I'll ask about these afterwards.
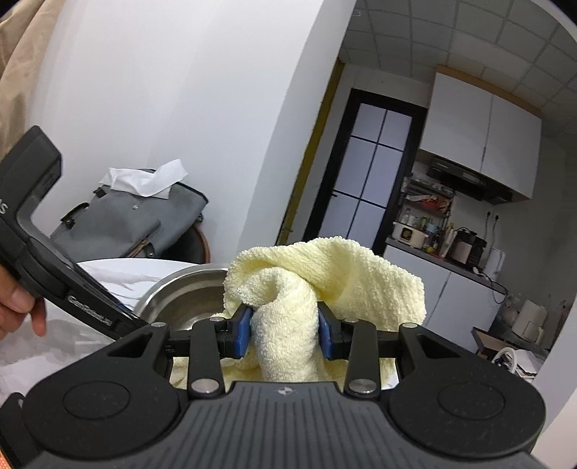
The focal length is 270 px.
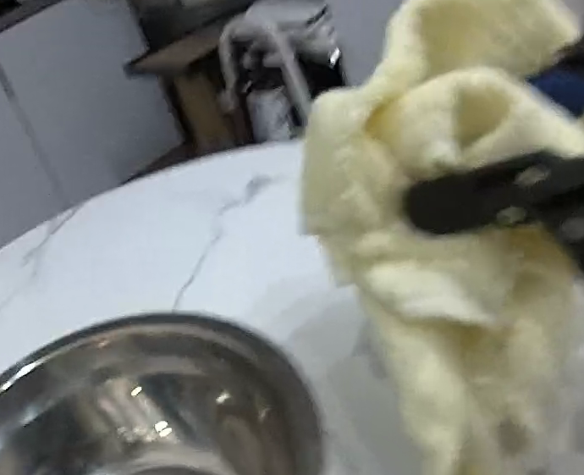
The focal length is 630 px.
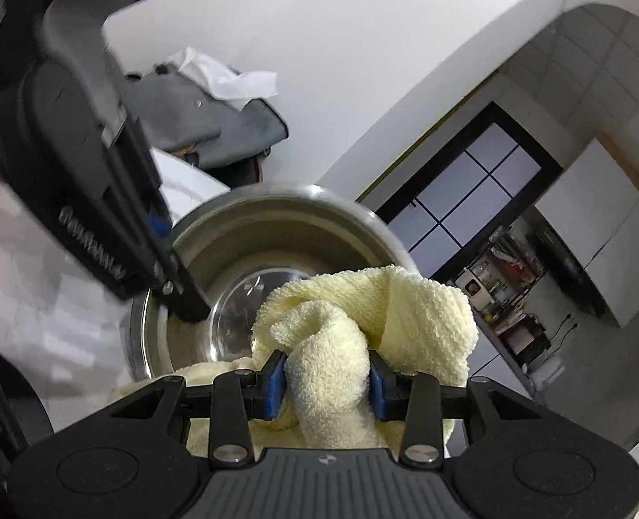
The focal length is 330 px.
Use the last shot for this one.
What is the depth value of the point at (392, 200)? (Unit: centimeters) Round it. 233 centimetres
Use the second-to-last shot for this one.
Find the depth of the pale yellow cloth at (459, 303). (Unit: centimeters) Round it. 17 centimetres
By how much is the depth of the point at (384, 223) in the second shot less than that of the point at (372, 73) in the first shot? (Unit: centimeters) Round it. 187 centimetres
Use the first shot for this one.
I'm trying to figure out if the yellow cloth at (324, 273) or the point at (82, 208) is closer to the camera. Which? the yellow cloth at (324, 273)
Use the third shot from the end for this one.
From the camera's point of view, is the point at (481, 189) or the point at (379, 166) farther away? the point at (379, 166)
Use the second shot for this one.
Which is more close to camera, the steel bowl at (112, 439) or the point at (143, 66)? the steel bowl at (112, 439)
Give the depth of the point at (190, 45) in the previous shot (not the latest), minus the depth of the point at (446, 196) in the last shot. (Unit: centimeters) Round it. -69 centimetres
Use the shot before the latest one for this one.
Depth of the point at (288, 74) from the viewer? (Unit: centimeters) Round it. 118 centimetres
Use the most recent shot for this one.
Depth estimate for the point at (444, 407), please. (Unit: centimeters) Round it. 8 centimetres
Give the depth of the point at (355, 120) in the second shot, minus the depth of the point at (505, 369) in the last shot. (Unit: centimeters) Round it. -131 centimetres
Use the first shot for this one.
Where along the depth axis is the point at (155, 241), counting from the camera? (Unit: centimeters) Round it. 58 centimetres
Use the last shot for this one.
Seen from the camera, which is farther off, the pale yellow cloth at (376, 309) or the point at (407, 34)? the point at (407, 34)
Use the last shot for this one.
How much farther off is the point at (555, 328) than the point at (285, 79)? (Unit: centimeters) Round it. 108 centimetres
